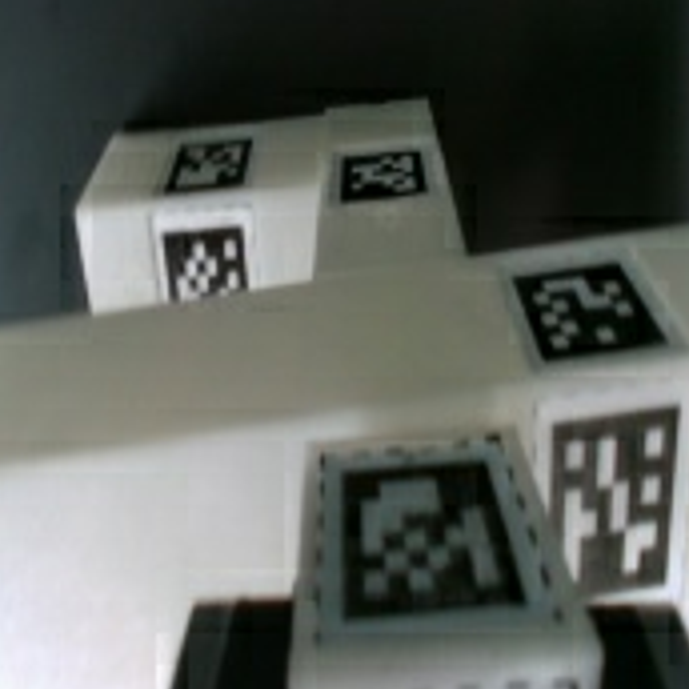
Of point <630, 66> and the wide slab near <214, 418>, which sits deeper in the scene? point <630, 66>
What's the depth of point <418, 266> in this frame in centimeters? 12.1
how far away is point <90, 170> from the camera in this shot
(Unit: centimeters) 19.1
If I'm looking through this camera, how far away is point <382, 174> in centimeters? 15.2
